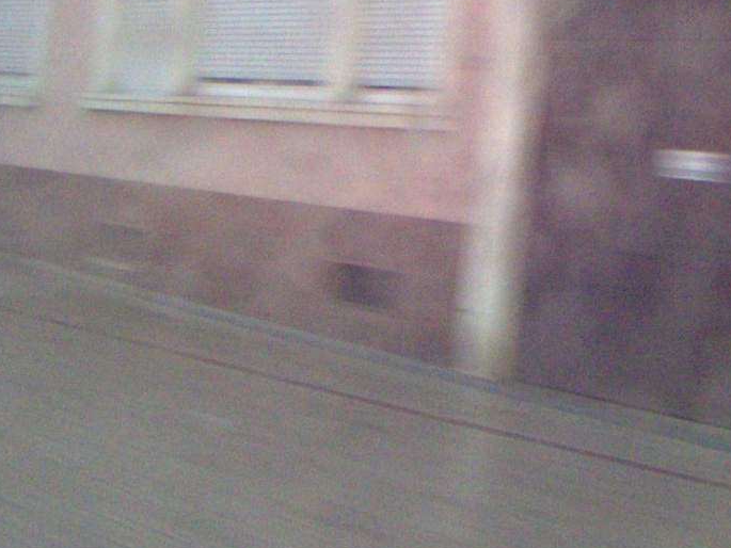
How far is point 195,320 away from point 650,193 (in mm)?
4467

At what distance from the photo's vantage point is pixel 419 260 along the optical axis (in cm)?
860

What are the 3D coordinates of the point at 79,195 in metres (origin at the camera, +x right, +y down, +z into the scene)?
(-3.07, -0.83, 11.62)

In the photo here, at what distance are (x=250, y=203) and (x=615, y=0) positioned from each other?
3.88 metres

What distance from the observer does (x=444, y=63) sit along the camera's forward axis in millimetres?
8441

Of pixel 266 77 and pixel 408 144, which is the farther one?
pixel 266 77

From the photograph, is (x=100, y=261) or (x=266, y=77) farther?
(x=100, y=261)

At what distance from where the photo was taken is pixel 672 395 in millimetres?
7386

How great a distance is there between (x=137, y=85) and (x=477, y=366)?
5200 mm

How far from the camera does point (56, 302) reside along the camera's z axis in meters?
9.70

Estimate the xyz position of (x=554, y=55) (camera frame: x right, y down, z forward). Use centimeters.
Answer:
(148, -164, 805)

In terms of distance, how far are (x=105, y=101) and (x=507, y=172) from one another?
5.05 m

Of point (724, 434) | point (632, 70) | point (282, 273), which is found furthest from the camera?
point (282, 273)

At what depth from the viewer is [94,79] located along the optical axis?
11.5m

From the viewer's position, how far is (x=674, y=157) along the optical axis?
7.37 meters

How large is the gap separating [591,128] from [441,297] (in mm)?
1769

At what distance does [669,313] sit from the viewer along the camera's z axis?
7.41m

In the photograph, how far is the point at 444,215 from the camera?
8.42m

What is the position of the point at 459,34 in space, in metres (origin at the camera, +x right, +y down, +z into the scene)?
(0.77, -1.85, 8.36)

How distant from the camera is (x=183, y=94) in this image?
10.6m

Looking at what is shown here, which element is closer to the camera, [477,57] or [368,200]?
[477,57]

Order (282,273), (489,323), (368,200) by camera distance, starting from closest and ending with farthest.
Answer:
(489,323), (368,200), (282,273)

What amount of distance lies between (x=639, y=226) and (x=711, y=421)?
142 cm
